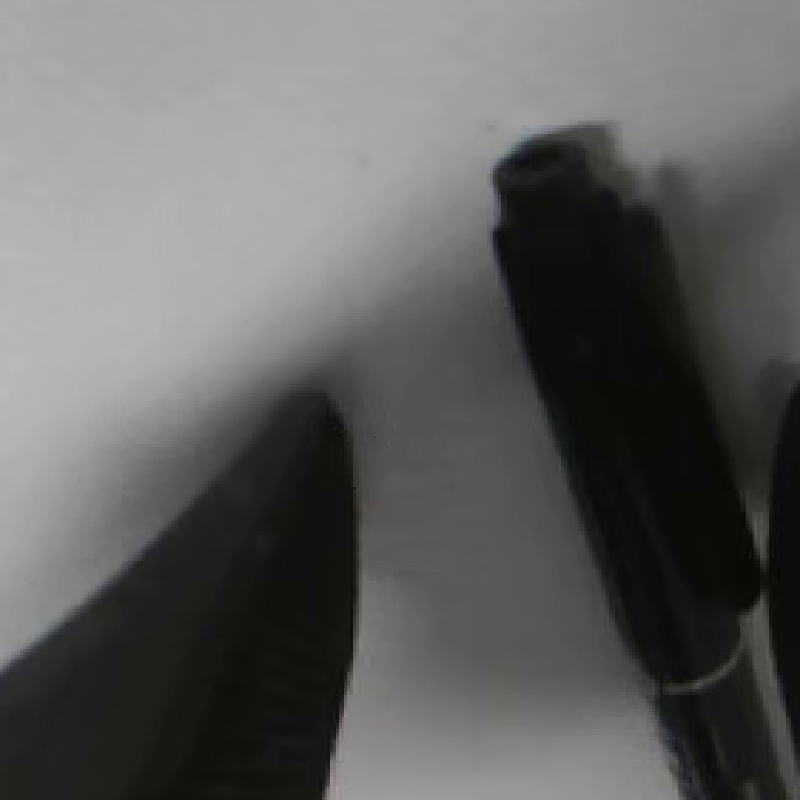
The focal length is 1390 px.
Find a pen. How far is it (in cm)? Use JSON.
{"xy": [587, 263], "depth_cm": 10.7}
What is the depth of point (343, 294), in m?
0.115
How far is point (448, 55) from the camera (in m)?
0.106
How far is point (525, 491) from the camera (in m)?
0.125
